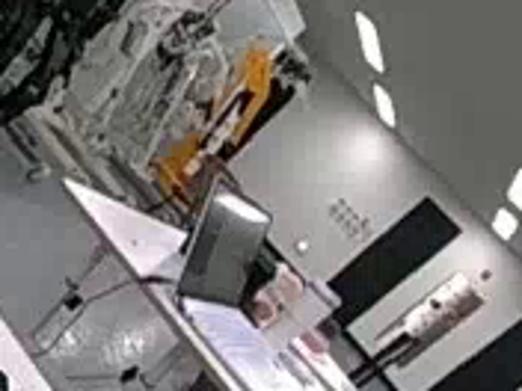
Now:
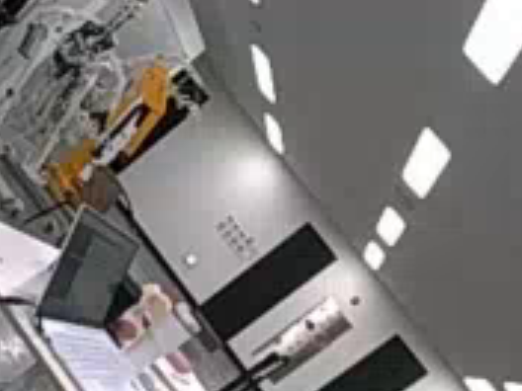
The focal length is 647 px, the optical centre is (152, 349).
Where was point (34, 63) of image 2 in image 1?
[135, 61]
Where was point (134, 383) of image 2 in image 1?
[276, 362]
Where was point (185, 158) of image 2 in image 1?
[291, 141]
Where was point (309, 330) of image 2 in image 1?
[436, 309]
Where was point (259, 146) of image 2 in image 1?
[369, 121]
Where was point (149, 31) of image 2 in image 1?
[250, 11]
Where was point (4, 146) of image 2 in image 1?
[111, 147]
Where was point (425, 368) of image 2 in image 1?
out of view
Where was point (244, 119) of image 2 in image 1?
[351, 95]
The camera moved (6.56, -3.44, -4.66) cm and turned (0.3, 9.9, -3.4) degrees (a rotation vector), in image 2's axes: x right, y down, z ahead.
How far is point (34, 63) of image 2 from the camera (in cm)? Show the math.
Same point in image 1: (135, 61)
Lens distortion: small
Without the rotation = (135, 61) rotated by (-0.3, -9.9, 3.4) degrees = (39, 56)
Disparity in y = 56 - 63 = -7 px, too small to triangulate
Depth by eye ≈ 478.8 cm
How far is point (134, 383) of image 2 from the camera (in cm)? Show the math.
Same point in image 1: (276, 362)
Lens distortion: small
Without the rotation = (276, 362) rotated by (-0.3, -9.9, 3.4) degrees = (162, 369)
Disparity in x = 162 - 134 = 28 px
Pixels from centre = 162 - 152 = 10 px
Depth = (focal length * move right - pixels from centre * move ahead) / disparity = (647 * 6.56 - 10 * (-4.66)) / 28 = (4244.32 - (-46.6)) / 28 = 4290.92 / 28 = 153.2 cm
